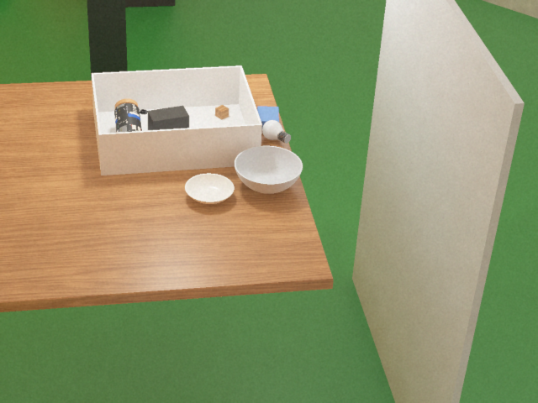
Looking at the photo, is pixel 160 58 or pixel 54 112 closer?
pixel 54 112

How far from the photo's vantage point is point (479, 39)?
241.1cm

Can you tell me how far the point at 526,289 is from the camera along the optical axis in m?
3.68

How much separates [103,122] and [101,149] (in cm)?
25.5

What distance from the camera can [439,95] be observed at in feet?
8.72

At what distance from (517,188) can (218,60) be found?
1490 millimetres

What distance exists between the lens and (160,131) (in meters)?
2.64

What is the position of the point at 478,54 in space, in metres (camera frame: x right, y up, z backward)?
(0.459, 0.321, -2.377)

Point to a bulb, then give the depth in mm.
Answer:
[275, 132], 2816 mm

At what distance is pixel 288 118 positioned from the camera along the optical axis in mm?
4488

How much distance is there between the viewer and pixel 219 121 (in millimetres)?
2909

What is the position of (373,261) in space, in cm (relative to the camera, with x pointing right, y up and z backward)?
(32.6, -18.7, -337.9)

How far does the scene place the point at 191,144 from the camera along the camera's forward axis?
268.0 centimetres

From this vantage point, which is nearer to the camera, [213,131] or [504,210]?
[213,131]

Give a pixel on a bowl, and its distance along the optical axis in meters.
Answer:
[209, 188], 2.654 meters

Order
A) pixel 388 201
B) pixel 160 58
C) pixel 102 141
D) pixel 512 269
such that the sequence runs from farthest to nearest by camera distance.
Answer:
pixel 160 58, pixel 512 269, pixel 388 201, pixel 102 141

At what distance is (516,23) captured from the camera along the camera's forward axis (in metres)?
5.31

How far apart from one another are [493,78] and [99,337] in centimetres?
163.0

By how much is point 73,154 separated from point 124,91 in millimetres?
249
